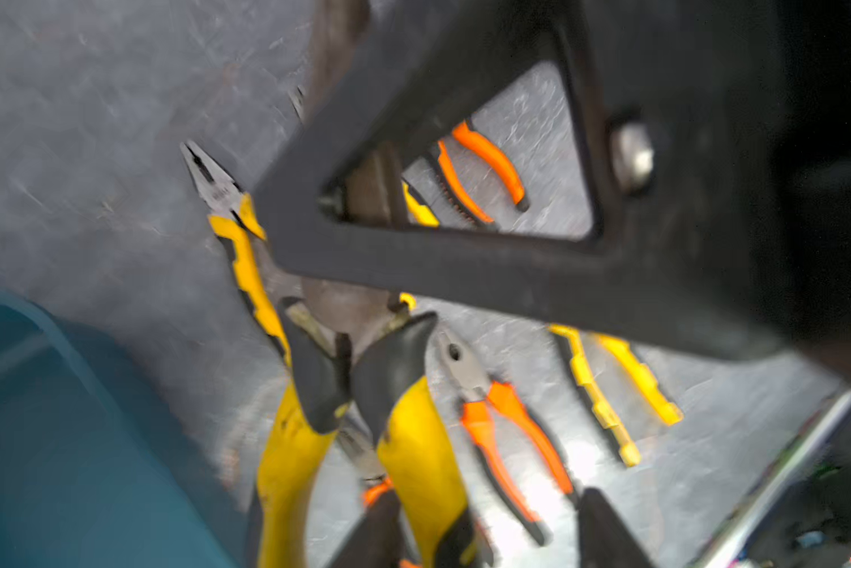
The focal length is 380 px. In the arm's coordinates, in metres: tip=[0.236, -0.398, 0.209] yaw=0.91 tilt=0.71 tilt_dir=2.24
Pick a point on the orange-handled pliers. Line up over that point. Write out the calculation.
Orange-handled pliers: pixel (482, 392)
Going straight down, the gripper lands at: (428, 427)
Error right in the picture ≈ 0.039 m
Error up in the picture ≈ 0.023 m
Picture right, in the arm's axes = (cos(yaw), sin(yaw)) = (cos(0.91), sin(0.91)) = (0.614, 0.790)
Picture up, in the arm's axes = (-sin(yaw), cos(yaw)) = (-0.790, 0.614)
Move = error right × picture right + error up × picture up = 0.039 × (0.614, 0.790) + 0.023 × (-0.790, 0.614) = (0.006, 0.045) m
Goal = tip + move = (0.236, -0.398) + (0.006, 0.045) = (0.242, -0.353) m
Length of the move = √(0.006² + 0.045²) = 0.045 m
Lined up already (within 0.02 m)? 0.045 ≥ 0.02, so no
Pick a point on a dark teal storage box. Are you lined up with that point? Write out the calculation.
Dark teal storage box: pixel (89, 522)
Going straight down, the gripper lands at: (428, 427)
Error right in the picture ≈ -0.203 m
Error up in the picture ≈ -0.047 m
Picture right, in the arm's axes = (cos(yaw), sin(yaw)) = (cos(0.91), sin(0.91)) = (0.614, 0.790)
Picture up, in the arm's axes = (-sin(yaw), cos(yaw)) = (-0.790, 0.614)
Move = error right × picture right + error up × picture up = -0.203 × (0.614, 0.790) + (-0.047) × (-0.790, 0.614) = (-0.088, -0.189) m
Goal = tip + move = (0.236, -0.398) + (-0.088, -0.189) = (0.148, -0.587) m
Length of the move = √((-0.088)² + (-0.189)²) = 0.208 m
Lined up (within 0.02 m)? 0.208 ≥ 0.02, so no
